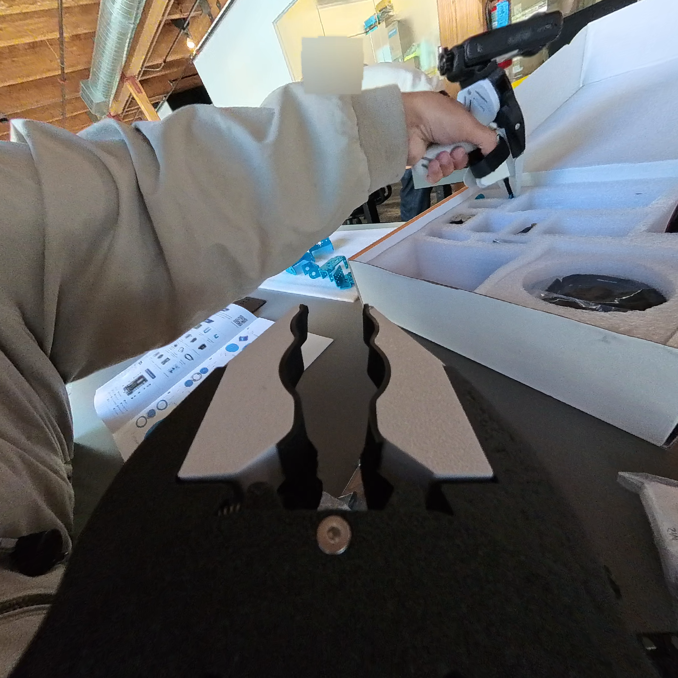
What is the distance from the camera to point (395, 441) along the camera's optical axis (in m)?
0.070

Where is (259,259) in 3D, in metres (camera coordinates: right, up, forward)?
(-0.084, 0.085, 0.302)

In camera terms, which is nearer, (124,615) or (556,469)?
(124,615)

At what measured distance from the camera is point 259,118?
275 mm

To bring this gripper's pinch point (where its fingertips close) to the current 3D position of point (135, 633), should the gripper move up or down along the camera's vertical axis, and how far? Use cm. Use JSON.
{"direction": "down", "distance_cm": 5.6}

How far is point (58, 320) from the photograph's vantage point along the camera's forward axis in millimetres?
258

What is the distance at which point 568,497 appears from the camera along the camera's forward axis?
186 millimetres

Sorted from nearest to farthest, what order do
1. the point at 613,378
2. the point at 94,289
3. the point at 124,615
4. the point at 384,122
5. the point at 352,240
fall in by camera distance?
the point at 124,615 → the point at 613,378 → the point at 94,289 → the point at 384,122 → the point at 352,240

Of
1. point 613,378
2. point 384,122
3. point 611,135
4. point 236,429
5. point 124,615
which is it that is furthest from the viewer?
point 611,135

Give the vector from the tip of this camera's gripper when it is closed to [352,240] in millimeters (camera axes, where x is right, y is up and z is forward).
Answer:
(35, 224, 541)

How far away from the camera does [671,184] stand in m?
0.299

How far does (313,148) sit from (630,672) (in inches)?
13.57

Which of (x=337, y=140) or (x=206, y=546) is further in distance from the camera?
(x=337, y=140)

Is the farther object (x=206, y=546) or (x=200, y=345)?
(x=200, y=345)

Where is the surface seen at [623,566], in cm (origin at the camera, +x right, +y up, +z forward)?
(15.5, -12.4, 15.5)

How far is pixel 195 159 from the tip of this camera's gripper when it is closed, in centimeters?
22.1

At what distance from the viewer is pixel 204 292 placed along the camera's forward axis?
30.1 centimetres

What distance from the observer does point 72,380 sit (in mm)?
320

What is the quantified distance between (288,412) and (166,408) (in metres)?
0.428

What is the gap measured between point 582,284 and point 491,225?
0.175 m

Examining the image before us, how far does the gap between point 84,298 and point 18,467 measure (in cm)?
16.6

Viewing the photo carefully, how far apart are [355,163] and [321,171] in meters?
0.035

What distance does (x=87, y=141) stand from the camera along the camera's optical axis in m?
0.250

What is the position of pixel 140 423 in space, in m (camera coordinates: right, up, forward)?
(-0.289, -0.123, 0.415)

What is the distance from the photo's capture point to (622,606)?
145 millimetres

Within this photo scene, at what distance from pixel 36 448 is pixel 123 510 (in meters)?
0.354

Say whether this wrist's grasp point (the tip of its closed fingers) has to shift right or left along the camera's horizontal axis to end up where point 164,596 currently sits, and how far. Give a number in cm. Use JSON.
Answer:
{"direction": "left", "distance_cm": 2.5}
